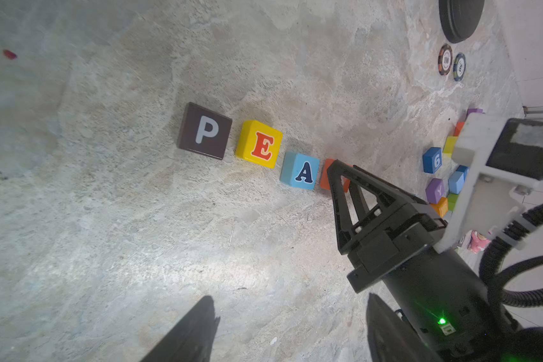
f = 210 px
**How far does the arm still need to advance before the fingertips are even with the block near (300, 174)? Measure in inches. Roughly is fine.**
4

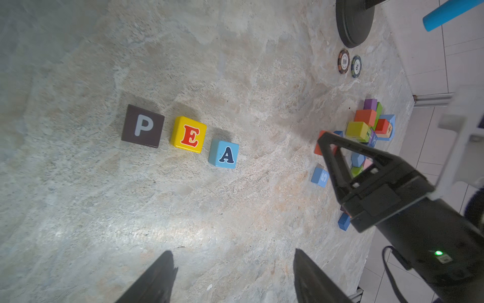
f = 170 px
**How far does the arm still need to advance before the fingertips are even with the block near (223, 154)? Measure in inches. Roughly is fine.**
4

